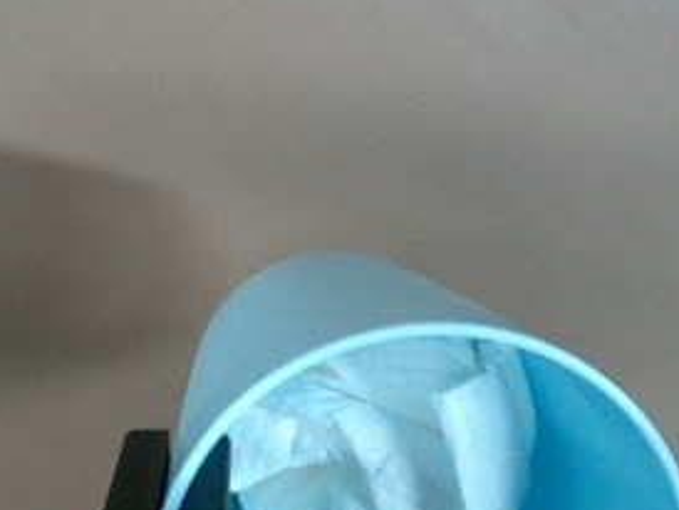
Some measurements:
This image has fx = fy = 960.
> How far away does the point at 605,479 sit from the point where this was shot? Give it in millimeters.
182 millimetres
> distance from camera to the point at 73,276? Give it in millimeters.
266 millimetres
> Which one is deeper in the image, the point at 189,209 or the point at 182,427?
the point at 189,209
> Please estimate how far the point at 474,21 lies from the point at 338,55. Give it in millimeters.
42 millimetres
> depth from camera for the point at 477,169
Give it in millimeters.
296 millimetres
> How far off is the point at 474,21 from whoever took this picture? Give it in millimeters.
279 millimetres
